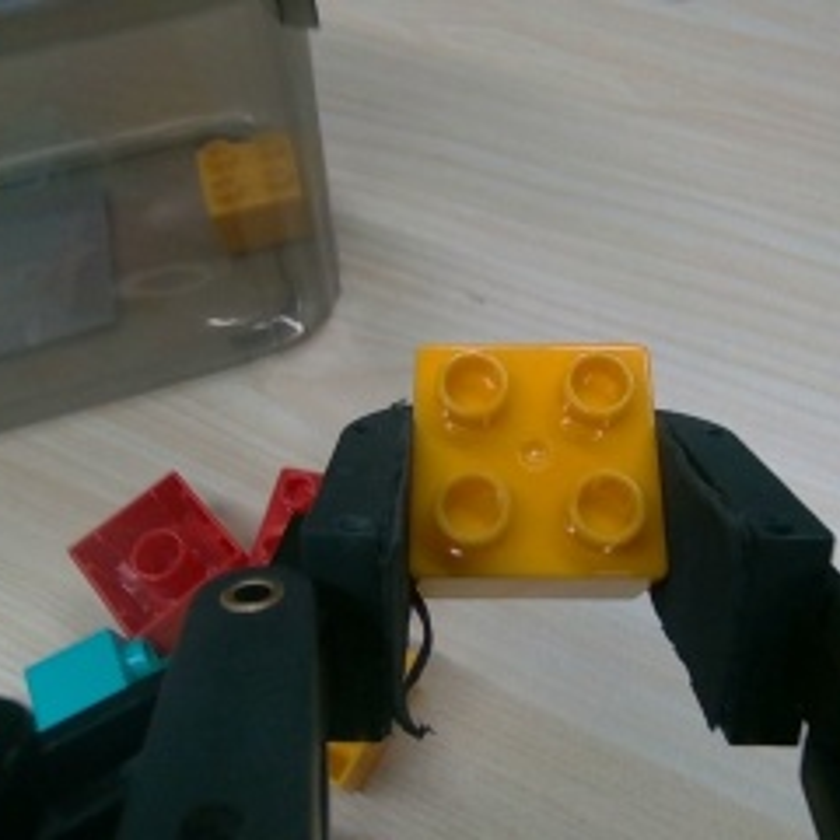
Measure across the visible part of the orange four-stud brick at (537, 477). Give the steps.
True size: about 3.2 cm
Edges: (535, 344), (539, 588)
Size in pixels = sqrt((539 - 535)^2 + (588 - 344)^2) = 244 px
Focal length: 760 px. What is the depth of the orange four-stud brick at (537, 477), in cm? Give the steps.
Distance from the camera = focal length * true size / size in pixels = 760 * 3.2 / 244 = 10.0 cm
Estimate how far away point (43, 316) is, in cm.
25.0
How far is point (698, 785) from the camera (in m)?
0.17
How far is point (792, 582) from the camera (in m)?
0.07
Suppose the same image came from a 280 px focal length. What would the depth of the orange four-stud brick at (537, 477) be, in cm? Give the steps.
Distance from the camera = focal length * true size / size in pixels = 280 * 3.2 / 244 = 3.7 cm
